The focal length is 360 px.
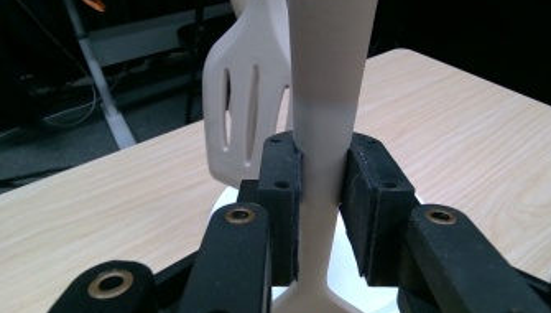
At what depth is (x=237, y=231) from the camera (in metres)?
0.070

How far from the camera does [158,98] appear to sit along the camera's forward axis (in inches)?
72.76

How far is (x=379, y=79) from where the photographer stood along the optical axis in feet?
1.846

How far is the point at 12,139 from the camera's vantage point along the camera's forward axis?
5.280 feet

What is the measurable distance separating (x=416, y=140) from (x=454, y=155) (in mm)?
48

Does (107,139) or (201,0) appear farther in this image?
(107,139)

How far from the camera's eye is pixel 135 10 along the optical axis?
1633 millimetres

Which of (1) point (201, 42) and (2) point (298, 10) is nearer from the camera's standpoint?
(2) point (298, 10)

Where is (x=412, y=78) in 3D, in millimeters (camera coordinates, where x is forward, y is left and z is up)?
(565, -220, 126)

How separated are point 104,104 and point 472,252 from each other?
5.799ft

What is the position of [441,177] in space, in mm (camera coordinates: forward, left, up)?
(384, -184, -23)

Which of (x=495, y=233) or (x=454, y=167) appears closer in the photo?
(x=495, y=233)

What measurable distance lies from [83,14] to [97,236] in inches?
56.15

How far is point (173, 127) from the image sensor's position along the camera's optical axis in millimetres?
1635

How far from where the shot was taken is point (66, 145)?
61.33 inches

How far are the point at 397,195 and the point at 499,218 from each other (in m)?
0.324

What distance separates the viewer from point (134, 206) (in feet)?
1.232
